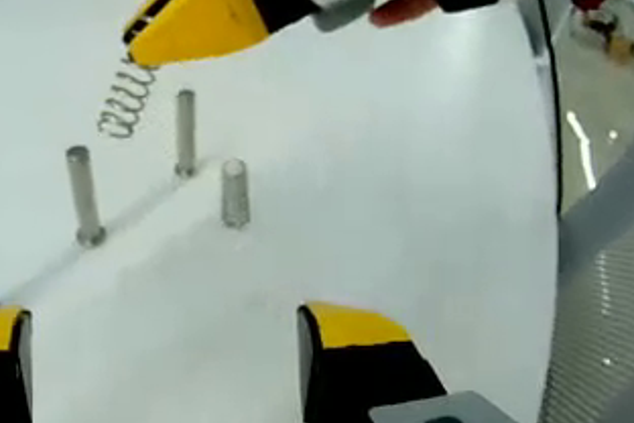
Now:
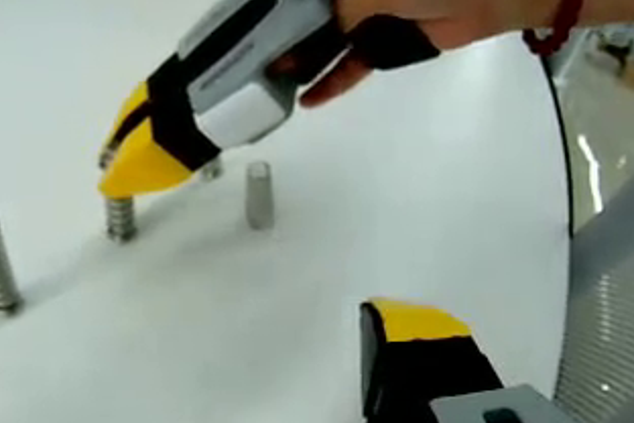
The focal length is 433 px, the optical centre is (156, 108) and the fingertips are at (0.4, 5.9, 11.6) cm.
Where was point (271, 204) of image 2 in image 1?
[247, 200]
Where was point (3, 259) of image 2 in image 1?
out of view
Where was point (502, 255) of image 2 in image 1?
[488, 237]
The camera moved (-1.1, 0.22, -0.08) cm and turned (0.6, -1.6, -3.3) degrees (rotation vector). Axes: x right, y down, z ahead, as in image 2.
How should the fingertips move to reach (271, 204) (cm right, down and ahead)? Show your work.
Match in image 1: (247, 200)
Lens distortion: too large to triangulate
Depth ≈ 24.6 cm
Right of the camera ≈ 6.8 cm
Down from the camera ≈ 5.7 cm
Offset = (right, down, depth) - fingertips = (6.8, 5.7, 24.6) - (0.4, 5.9, 11.6) = (6.4, -0.2, 13.0) cm
Would the fingertips close on that exact spot? no
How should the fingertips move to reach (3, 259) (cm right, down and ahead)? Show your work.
Match in image 1: out of view, so can't triangulate
Depth ≈ 17.0 cm
Right of the camera ≈ -6.6 cm
Down from the camera ≈ 6.5 cm
Offset = (right, down, depth) - fingertips = (-6.6, 6.5, 17.0) - (0.4, 5.9, 11.6) = (-7.0, 0.6, 5.4) cm
Would the fingertips close on that exact spot? no
